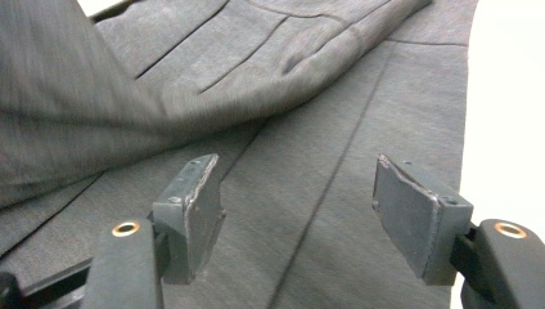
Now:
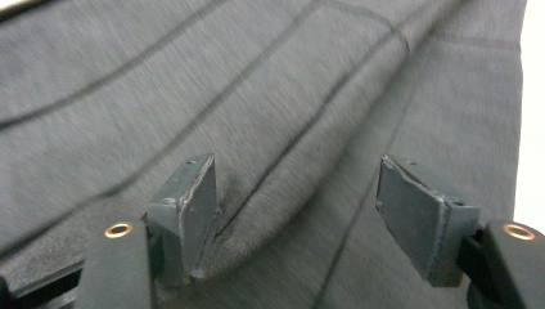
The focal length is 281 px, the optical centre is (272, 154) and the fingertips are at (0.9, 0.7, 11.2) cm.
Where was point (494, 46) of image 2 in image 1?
[445, 47]
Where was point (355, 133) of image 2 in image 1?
[321, 125]
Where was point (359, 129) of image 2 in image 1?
[325, 122]
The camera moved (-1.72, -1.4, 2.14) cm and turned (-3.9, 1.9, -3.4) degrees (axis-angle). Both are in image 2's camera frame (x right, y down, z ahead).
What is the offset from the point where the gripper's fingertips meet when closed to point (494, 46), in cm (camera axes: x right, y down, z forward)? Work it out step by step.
Same point in image 1: (445, 47)
Lens distortion: small
Without the rotation = (445, 47) rotated by (3.9, -1.9, 3.4) degrees = (443, 37)
Parallax in x = 443 − 494 = -51 px
Pixels from centre = 443 − 272 = 171 px
Depth = (focal length × move right − pixels from centre × move ahead) / parallax = (281 × (-1.72) − 171 × 2.14) / (-51) = (-483.32 − 365.94) / (-51) = -849.26 / (-51) = 16.7 cm
Right of the camera ≈ 13.4 cm
Down from the camera ≈ -6.4 cm
From the fingertips = (right, down, depth) − fingertips = (13.4, -6.4, 16.7) − (0.9, 0.7, 11.2) = (12.5, -7.1, 5.5) cm
Between the fingers? no
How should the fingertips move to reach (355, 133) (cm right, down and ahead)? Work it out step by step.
Same point in image 1: (321, 125)
Lens distortion: small
Without the rotation = (321, 125) rotated by (3.9, -1.9, 3.4) degrees = (314, 108)
Parallax in x = 314 − 355 = -41 px
Pixels from centre = 314 − 272 = 42 px
Depth = (focal length × move right − pixels from centre × move ahead) / parallax = (281 × (-1.72) − 42 × 2.14) / (-41) = (-483.32 − 89.88) / (-41) = -573.2 / (-41) = 14.0 cm
Right of the camera = (x − centre x) × depth / focal length = (355 − 272) × 14.0 / 281 = 4.1 cm
Down from the camera = (y − centre y) × depth / focal length = (133 − 154) × 14.0 / 281 = -1.0 cm
From the fingertips = (right, down, depth) − fingertips = (4.1, -1.0, 14.0) − (0.9, 0.7, 11.2) = (3.2, -1.7, 2.8) cm
Between the fingers? no
